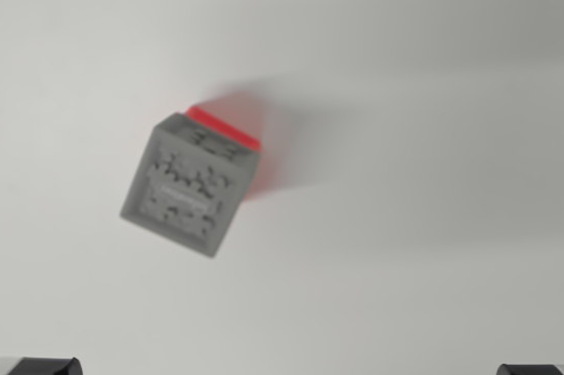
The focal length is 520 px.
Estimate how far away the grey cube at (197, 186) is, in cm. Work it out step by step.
Physical size ≈ 5.5 cm
Edges: (141, 161), (239, 205)
Size in pixels = √((239 − 141)² + (205 − 161)²) = 107 px
Depth = focal length × physical size / size in pixels = 520 × 5.5 / 107 = 26.7 cm
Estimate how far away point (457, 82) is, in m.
0.355
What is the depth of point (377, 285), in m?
0.410
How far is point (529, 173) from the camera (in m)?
0.377
